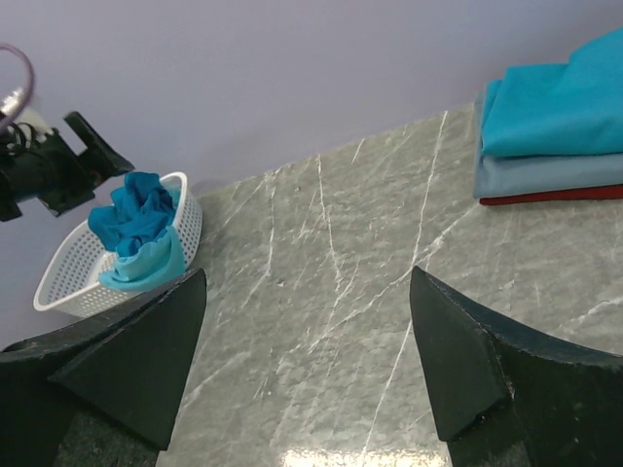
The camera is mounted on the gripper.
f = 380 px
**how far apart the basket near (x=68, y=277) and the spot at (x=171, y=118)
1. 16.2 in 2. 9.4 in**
1.

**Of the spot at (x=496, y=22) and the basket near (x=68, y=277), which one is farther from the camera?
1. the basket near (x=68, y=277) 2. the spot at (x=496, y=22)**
1.

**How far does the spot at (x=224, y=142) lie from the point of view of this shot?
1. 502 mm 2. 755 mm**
2.

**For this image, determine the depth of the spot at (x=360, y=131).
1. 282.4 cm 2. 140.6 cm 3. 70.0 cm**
3.

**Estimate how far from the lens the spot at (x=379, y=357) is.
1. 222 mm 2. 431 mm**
2.

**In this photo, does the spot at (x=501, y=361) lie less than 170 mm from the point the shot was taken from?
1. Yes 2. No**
1.

